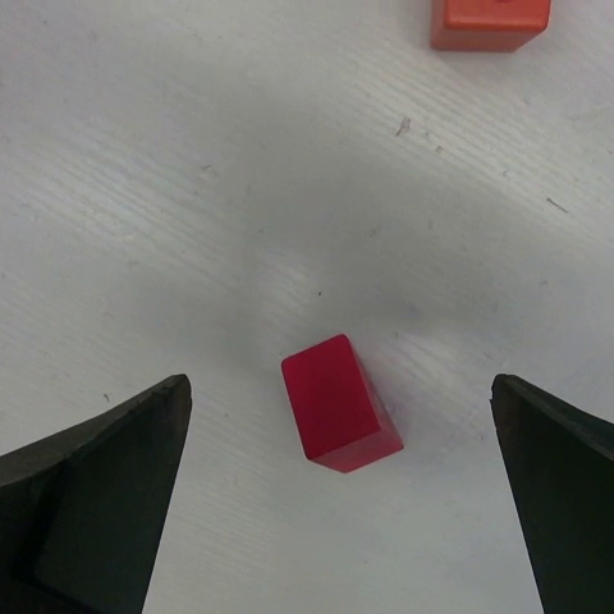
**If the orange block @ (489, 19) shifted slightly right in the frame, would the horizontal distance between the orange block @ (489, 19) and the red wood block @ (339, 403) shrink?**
No

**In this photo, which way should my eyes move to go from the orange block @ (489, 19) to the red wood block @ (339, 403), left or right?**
Left

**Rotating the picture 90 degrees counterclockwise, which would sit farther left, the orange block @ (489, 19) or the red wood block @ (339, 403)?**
The orange block

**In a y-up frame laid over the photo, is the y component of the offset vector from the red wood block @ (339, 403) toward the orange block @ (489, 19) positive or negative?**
Positive

